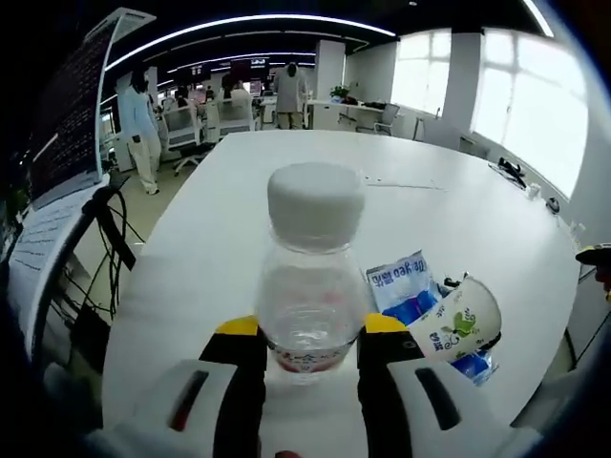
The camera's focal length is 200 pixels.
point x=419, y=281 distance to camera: 23.5 cm.
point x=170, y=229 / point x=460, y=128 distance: 340.2 cm.
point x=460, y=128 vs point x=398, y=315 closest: Point x=398, y=315.
